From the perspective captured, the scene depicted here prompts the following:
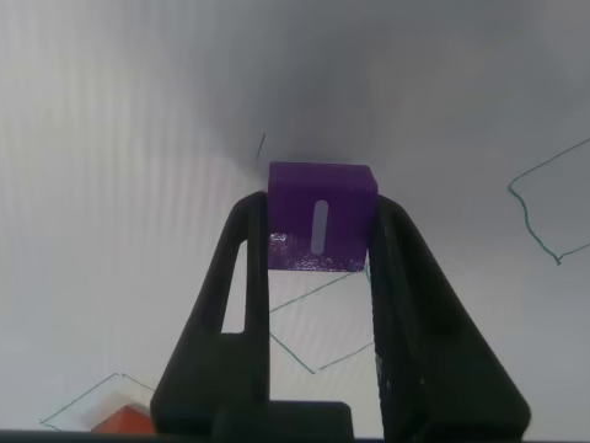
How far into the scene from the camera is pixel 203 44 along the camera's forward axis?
11.3 centimetres

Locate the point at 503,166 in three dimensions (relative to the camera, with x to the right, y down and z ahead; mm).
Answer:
(73, -19, 141)

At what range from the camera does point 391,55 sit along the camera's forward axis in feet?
0.390

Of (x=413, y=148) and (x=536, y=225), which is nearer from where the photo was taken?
(x=413, y=148)

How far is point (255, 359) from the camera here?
2.89 inches

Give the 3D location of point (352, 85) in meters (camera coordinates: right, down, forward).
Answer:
(0.017, -0.041, 0.122)

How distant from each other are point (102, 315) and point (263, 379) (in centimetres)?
11.6

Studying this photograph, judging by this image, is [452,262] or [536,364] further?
[536,364]

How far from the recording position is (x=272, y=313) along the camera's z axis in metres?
0.166

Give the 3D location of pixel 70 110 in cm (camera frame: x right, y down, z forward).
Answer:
(-6.8, -3.4, 11.8)

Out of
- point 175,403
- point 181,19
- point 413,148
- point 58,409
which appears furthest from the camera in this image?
point 58,409

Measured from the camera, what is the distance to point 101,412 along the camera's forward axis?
0.191 m

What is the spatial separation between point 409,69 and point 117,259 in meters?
0.120

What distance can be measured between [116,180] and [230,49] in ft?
0.186

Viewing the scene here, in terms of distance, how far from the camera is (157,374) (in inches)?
7.10

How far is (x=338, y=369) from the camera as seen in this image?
0.188 meters

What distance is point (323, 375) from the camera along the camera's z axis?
19.0cm

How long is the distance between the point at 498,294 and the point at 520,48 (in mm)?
99

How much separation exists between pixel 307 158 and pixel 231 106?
0.030 metres

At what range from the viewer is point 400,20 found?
0.114 meters

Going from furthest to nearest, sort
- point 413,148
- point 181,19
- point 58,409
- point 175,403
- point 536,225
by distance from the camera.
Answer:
point 58,409
point 536,225
point 413,148
point 181,19
point 175,403

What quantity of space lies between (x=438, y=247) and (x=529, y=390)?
115 mm

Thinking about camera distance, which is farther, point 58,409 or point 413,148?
point 58,409
